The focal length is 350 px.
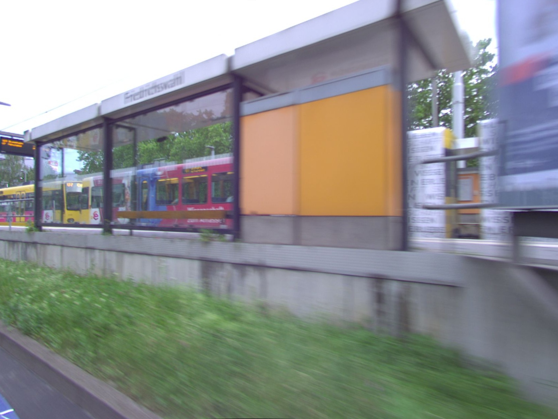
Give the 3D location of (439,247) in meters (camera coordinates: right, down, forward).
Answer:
(1.58, 0.36, 3.56)

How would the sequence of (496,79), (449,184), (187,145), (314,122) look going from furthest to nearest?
(187,145) → (314,122) → (449,184) → (496,79)

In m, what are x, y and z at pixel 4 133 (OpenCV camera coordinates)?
(-9.35, -2.50, 11.22)

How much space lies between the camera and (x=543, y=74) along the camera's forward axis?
2.23m

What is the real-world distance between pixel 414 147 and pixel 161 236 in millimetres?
4256

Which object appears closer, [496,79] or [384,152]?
[496,79]

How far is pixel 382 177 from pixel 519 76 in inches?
60.3

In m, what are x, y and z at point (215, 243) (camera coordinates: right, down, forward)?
(-0.93, 0.49, 5.01)

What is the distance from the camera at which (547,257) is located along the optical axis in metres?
2.52

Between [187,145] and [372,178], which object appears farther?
[187,145]

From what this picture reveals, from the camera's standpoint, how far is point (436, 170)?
346 cm

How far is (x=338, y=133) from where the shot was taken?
4008mm

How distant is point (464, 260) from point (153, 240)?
182 inches

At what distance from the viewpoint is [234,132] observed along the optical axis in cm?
492

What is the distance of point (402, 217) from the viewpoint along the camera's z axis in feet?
11.9

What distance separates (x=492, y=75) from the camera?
2.53m

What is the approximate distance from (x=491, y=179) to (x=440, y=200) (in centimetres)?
98

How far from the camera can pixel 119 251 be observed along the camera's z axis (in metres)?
6.51

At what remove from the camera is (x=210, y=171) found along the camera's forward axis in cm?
1311

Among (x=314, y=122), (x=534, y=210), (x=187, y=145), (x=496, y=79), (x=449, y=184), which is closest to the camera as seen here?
(x=534, y=210)

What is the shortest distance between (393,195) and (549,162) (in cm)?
151

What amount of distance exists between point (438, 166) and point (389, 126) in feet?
2.03

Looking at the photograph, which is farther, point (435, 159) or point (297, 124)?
point (297, 124)
